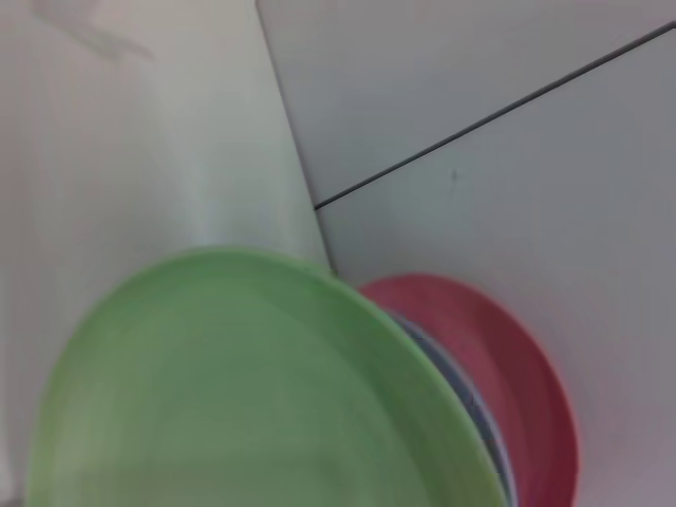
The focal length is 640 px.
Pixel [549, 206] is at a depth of 0.41 meters.
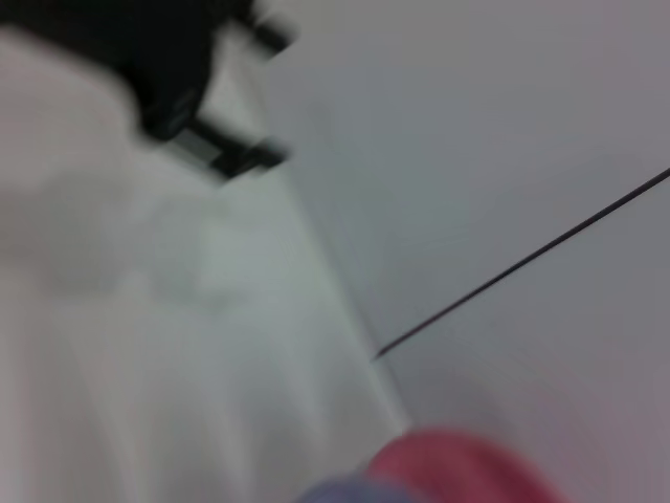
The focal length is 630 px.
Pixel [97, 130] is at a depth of 0.49 meters.
